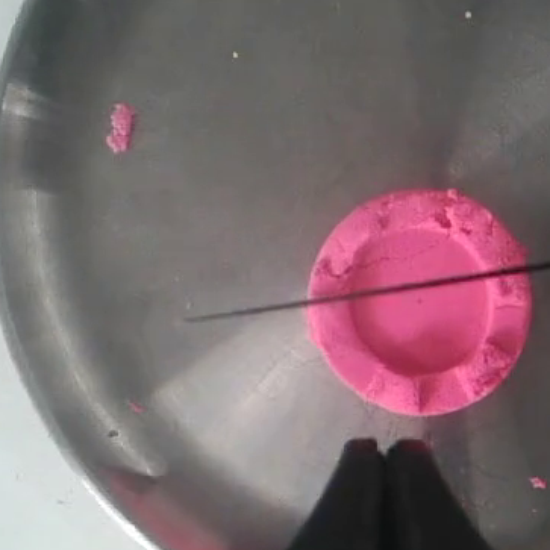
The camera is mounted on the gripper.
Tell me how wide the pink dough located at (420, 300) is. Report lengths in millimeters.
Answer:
approx. 62 mm
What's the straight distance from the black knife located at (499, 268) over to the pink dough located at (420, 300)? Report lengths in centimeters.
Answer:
approx. 2.3 cm
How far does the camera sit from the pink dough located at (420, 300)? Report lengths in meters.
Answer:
approx. 0.204 m
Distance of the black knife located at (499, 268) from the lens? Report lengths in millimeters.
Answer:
approx. 200 mm
